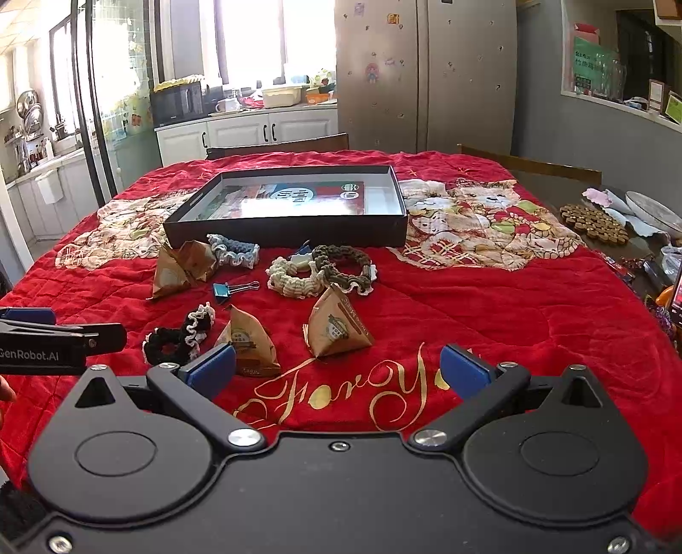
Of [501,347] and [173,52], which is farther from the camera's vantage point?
[173,52]

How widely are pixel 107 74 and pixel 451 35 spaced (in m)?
2.095

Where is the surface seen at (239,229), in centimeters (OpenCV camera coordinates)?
(-12.2, -4.8, 37.5)

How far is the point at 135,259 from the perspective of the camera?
1.243 ft

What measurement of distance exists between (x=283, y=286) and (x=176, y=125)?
211.4 centimetres

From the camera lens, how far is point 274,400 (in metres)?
0.208

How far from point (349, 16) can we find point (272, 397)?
5.163 feet

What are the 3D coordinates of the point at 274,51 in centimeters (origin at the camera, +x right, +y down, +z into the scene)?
(-47.8, -160.8, 192.3)

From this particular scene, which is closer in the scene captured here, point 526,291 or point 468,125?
point 526,291

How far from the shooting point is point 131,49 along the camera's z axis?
4.987 ft

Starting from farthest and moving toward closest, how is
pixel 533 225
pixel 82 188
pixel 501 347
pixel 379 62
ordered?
pixel 82 188, pixel 379 62, pixel 533 225, pixel 501 347

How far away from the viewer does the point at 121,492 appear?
0.033 meters

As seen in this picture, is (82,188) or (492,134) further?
(82,188)

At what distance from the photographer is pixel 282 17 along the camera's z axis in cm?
176.2

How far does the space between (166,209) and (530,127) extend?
5.151 ft

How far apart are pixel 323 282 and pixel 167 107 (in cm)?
224.1

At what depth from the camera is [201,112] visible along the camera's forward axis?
1.807 metres

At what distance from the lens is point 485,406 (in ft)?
0.214

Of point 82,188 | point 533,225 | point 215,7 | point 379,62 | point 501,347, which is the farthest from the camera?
point 82,188

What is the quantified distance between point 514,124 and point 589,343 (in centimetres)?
160.5

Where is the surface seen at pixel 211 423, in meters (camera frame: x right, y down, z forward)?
(-0.027, 0.034, 0.059)

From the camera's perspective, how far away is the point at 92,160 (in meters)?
1.433

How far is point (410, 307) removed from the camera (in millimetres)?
287
